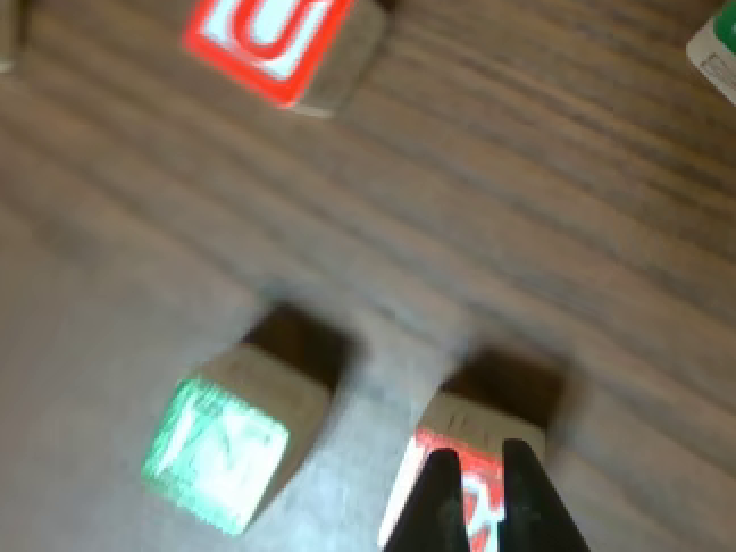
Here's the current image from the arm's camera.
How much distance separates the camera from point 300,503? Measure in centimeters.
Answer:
~20.6 cm
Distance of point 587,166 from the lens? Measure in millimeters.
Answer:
~174 mm
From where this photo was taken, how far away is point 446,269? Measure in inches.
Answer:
~7.4 in
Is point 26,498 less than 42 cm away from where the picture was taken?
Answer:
Yes
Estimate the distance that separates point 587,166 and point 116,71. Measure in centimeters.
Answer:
~12.6 cm
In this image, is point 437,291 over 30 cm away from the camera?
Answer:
No
